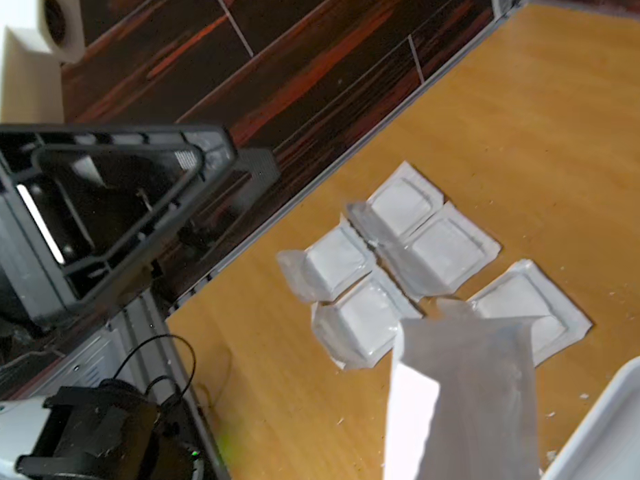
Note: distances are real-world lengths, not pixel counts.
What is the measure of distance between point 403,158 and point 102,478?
473 mm

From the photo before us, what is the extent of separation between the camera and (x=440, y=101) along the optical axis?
0.665 metres

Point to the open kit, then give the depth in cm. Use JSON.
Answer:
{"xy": [531, 303], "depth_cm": 40.0}

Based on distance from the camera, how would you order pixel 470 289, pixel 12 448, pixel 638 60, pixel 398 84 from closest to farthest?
pixel 12 448
pixel 470 289
pixel 638 60
pixel 398 84

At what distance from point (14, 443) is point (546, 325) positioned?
1.430 feet

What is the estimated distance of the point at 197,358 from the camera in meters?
0.575

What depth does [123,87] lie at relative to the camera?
59.8cm

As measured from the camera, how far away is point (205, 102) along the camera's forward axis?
25.49 inches

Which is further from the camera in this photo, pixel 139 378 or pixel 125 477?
pixel 139 378

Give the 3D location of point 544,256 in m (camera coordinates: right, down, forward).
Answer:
(0.222, 0.015, 0.429)

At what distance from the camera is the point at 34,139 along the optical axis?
181mm

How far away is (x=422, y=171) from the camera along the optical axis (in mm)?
592

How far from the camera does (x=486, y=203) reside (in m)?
0.506

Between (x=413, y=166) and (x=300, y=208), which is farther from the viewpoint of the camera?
(x=300, y=208)

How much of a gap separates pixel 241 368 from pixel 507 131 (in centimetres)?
41.5

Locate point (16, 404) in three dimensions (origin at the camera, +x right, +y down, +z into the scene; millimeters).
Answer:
(-237, 123, 386)

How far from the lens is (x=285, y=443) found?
44.2 centimetres

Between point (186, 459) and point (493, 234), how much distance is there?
37.6 cm

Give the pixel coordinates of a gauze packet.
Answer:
(467, 443)
